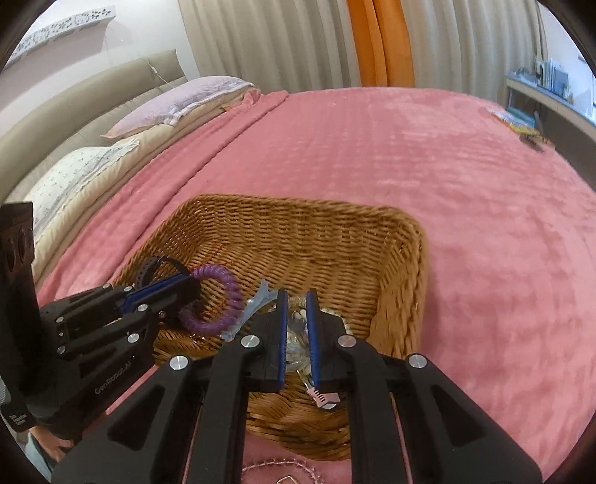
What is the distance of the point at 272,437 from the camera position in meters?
0.087

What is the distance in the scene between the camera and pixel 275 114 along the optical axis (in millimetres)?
766

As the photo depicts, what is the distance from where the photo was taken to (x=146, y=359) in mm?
84

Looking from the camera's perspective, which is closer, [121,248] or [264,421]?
[264,421]

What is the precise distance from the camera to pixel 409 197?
279mm

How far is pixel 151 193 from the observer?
1.503 ft

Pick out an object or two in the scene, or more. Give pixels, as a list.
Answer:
- clear dangling trinket (296, 341)
- bead bracelet (276, 465)
- pale blue hair clip (248, 313)

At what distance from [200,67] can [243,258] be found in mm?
2214

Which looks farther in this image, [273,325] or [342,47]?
[342,47]

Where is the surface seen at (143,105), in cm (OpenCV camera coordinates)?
(-65.5, -58.3, 68.7)

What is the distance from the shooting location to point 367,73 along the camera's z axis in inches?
51.86

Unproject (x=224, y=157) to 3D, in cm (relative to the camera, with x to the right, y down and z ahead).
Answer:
(-18.2, -21.2, 52.9)

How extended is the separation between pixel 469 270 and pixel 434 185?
0.153 m

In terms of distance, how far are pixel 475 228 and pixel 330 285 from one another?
193 mm

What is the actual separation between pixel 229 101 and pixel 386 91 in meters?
0.750

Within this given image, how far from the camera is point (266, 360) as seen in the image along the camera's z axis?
7.0 centimetres

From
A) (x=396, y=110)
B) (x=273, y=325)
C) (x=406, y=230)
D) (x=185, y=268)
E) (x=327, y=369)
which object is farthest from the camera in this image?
(x=396, y=110)

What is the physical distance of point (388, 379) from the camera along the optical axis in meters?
0.060
